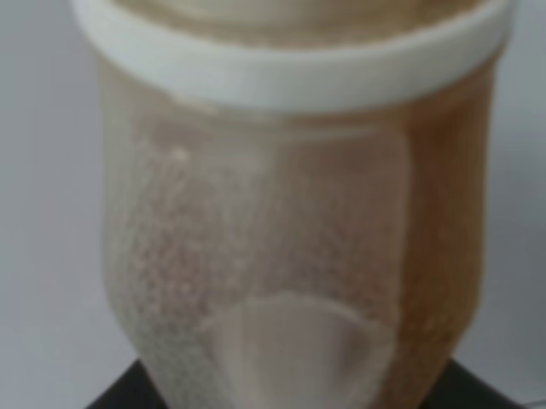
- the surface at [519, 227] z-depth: 211 mm
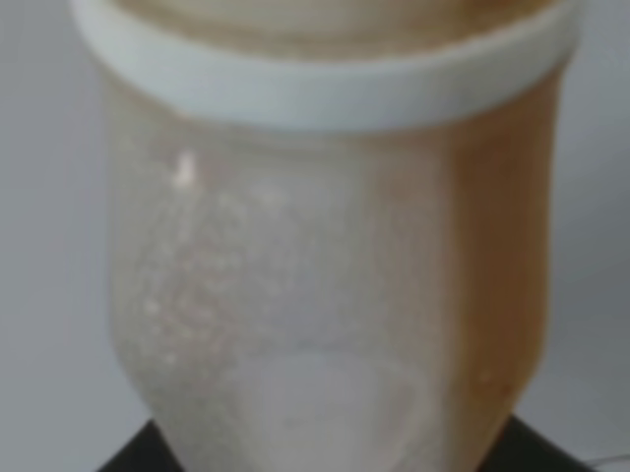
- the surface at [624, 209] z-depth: 198 mm
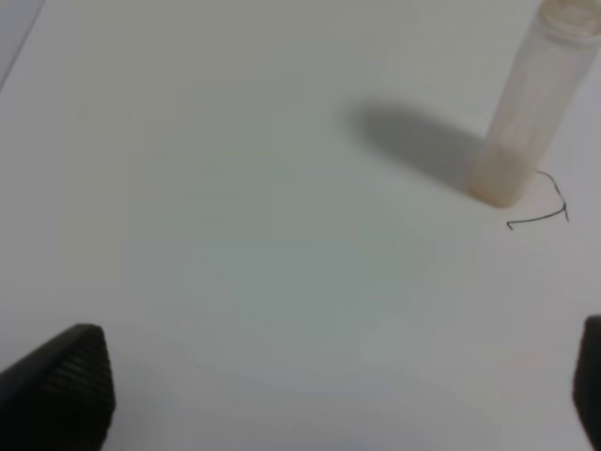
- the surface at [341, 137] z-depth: 440 mm
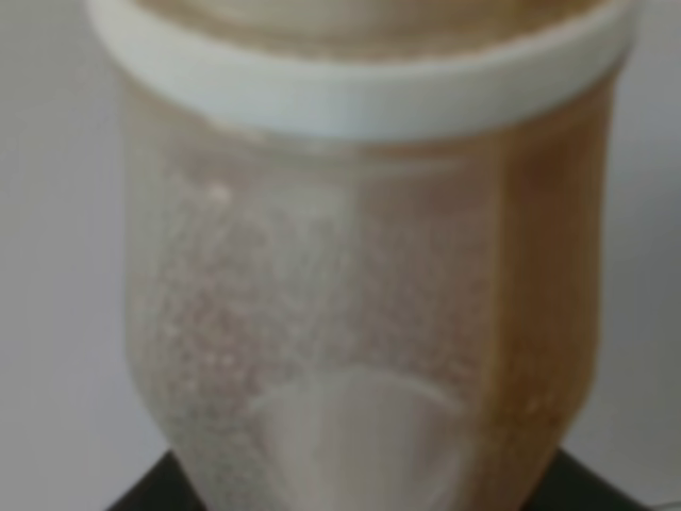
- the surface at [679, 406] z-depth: 194 mm
